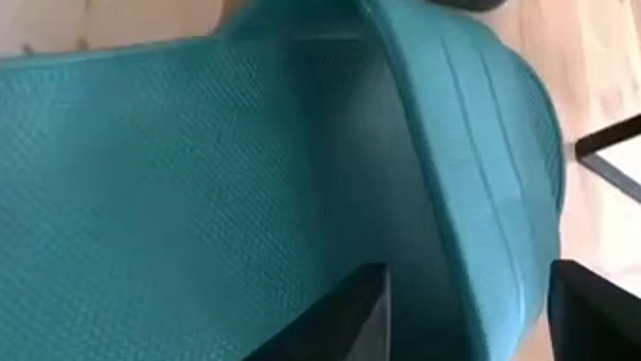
- Work out how far the spot at pixel [467, 48] is from the camera's viewpoint.
- 15.2 cm.
- Work out how far the spot at pixel [303, 293] is from the camera's viewpoint.
- 14.2 cm.
- Work out how far the spot at pixel [532, 358] is from the camera's viewpoint.
- 22.0 cm.
